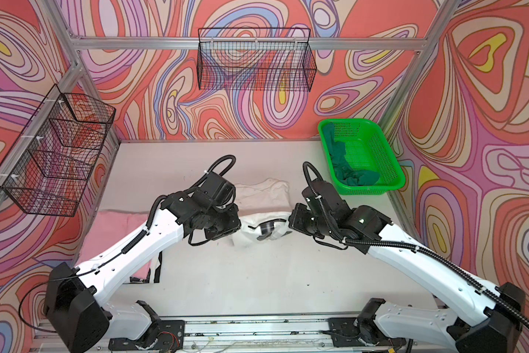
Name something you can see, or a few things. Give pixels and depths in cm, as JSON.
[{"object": "green plastic basket", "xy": [353, 150], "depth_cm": 121.5}]
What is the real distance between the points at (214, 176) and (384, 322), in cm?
50.7
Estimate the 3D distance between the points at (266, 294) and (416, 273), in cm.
46.4
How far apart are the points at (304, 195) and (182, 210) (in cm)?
26.4
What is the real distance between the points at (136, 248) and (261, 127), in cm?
89.1
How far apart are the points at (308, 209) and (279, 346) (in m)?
0.388
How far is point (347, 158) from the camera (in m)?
1.173
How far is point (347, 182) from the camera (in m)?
1.000
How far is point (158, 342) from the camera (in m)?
0.729
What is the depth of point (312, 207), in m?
0.592
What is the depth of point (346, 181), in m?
1.001
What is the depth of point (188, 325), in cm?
77.2
